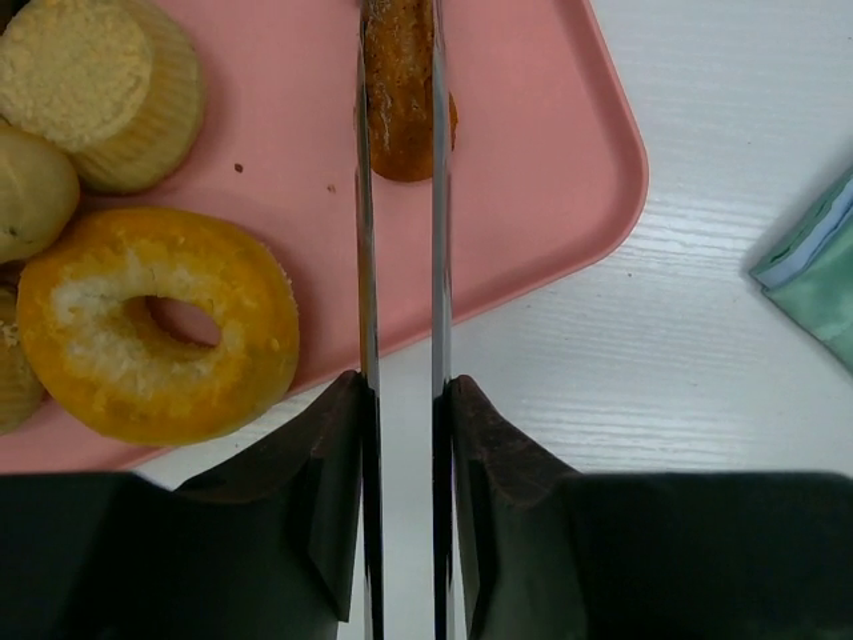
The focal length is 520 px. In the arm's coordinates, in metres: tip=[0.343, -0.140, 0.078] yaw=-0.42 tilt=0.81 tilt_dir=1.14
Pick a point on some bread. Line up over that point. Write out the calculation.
Bread: pixel (397, 30)
Going straight down, the gripper lands at: (414, 354)
Error right in the picture ≈ -0.003 m
Error up in the picture ≈ 0.112 m
Picture right, in the arm's axes = (cos(yaw), sin(yaw)) = (cos(-0.42), sin(-0.42)) = (0.913, -0.408)
Picture up, in the arm's axes = (-sin(yaw), cos(yaw)) = (0.408, 0.913)
Move = error right × picture right + error up × picture up = -0.003 × (0.913, -0.408) + 0.112 × (0.408, 0.913) = (0.043, 0.103) m
Target = tip + move = (0.343, -0.140) + (0.043, 0.103) = (0.386, -0.037) m
Distance to move = √(0.043² + 0.103²) = 0.112 m
Lined up already (within 0.02 m)? 0.112 ≥ 0.02, so no
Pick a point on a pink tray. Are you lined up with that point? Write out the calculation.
Pink tray: pixel (549, 156)
Going straight down, the gripper lands at: (414, 354)
Error right in the picture ≈ 0.054 m
Error up in the picture ≈ 0.077 m
Picture right, in the arm's axes = (cos(yaw), sin(yaw)) = (cos(-0.42), sin(-0.42)) = (0.913, -0.408)
Picture up, in the arm's axes = (-sin(yaw), cos(yaw)) = (0.408, 0.913)
Move = error right × picture right + error up × picture up = 0.054 × (0.913, -0.408) + 0.077 × (0.408, 0.913) = (0.081, 0.048) m
Target = tip + move = (0.343, -0.140) + (0.081, 0.048) = (0.424, -0.092) m
Distance to move = √(0.081² + 0.048²) = 0.094 m
Lined up (within 0.02 m)? 0.094 ≥ 0.02, so no
